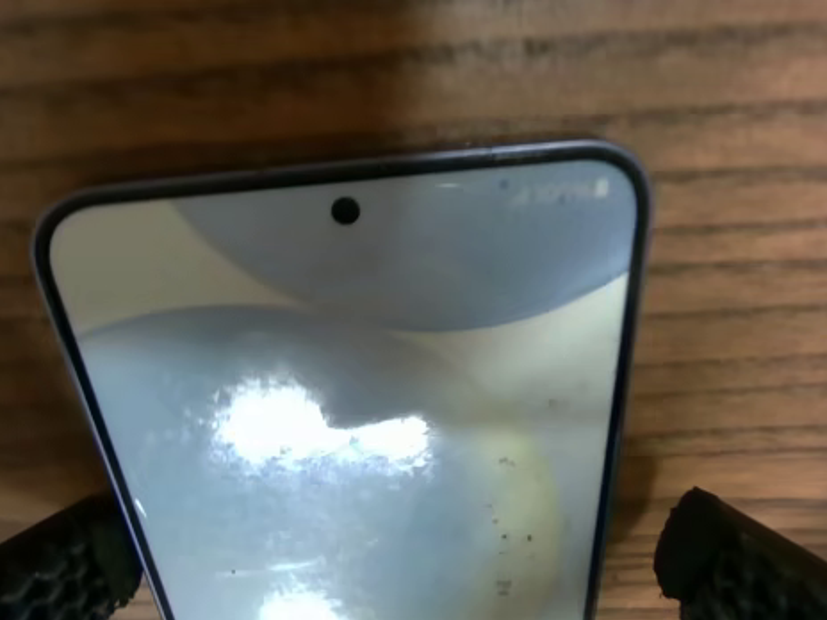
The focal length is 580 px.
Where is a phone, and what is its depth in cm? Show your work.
Position in the image: (344, 323)
Edges: (82, 395), (624, 389)
Span in pixels = √((624 − 82)² + (395 − 389)²) = 542 px
Real span ≈ 7.8 cm
Distance = focal length × real span / span in pixels = 580 × 7.8 / 542 = 8.3 cm
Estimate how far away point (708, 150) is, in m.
0.078
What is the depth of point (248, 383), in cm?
8.1
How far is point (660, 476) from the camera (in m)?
0.103
